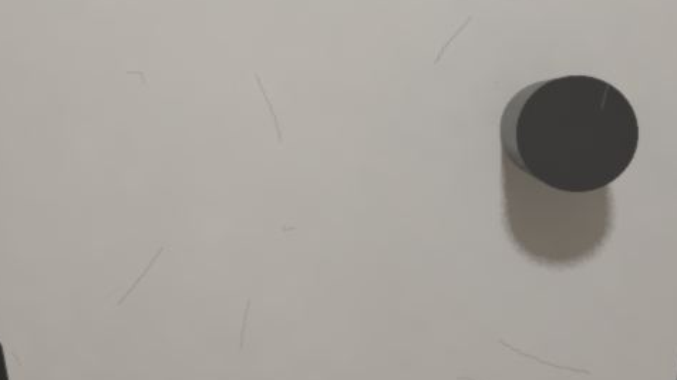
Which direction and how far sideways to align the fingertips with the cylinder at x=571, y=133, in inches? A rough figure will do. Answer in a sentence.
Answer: The off-center distance of the cylinder at x=571, y=133 from the gripper centerline is 2 in to the right.
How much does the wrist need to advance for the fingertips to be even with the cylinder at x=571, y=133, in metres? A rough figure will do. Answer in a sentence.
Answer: The remaining forward travel before the fingers are even with the cylinder at x=571, y=133 is 0.06 m.
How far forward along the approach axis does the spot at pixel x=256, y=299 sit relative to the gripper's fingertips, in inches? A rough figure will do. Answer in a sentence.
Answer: Along the tool axis, the spot at pixel x=256, y=299 sits beyond the tool tip by 3 in.
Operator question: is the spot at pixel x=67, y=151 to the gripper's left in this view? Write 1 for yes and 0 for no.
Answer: 1
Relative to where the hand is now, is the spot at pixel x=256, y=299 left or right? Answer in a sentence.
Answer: The lateral correction needed for the spot at pixel x=256, y=299 is to the left.
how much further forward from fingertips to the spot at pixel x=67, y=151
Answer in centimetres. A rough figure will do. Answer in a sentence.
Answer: The approach-axis offset between the TCP and the spot at pixel x=67, y=151 is 11 cm.
